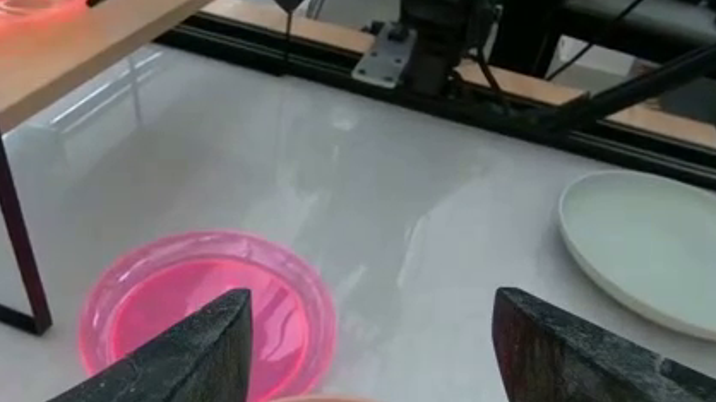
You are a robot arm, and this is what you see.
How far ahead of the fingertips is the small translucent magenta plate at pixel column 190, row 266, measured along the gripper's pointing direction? ~10.5 in.
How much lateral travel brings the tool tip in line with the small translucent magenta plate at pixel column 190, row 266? 4.3 in to the left.
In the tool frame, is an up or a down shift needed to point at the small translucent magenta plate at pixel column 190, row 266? Down.
